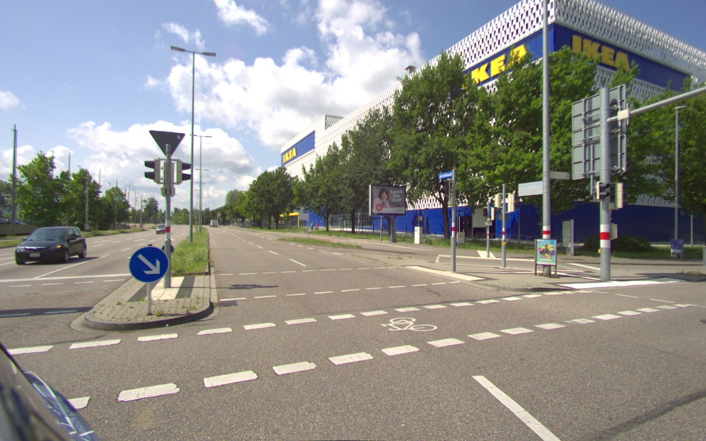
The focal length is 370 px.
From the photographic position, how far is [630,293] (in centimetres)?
1062

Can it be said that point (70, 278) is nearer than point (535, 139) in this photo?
Yes

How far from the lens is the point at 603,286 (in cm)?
1224

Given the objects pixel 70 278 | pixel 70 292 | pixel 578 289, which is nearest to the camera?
pixel 70 292

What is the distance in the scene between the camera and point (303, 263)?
1913cm

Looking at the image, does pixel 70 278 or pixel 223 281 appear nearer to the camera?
pixel 223 281

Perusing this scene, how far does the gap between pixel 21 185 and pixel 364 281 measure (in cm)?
5379

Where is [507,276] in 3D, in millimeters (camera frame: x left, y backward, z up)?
(-6336, -14505, -2207)

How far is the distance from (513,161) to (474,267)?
988cm

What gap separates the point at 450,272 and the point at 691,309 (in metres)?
8.05

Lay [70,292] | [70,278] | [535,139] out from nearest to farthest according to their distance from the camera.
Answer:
1. [70,292]
2. [70,278]
3. [535,139]

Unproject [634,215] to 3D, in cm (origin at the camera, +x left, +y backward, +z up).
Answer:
(-3745, -4783, 43)

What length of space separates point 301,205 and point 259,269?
52943 millimetres

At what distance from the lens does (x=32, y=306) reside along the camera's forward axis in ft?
28.2

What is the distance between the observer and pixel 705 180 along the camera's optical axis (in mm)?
26884

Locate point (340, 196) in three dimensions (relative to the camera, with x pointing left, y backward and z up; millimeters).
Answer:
(1088, -58616, 3492)

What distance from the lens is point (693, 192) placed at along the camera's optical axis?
111 feet

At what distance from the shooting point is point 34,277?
13.9 metres

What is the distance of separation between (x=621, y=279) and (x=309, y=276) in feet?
38.9

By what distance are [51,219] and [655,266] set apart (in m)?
61.2

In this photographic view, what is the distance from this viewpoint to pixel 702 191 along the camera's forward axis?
27451 mm

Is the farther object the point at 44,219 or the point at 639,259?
the point at 44,219

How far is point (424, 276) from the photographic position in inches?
542
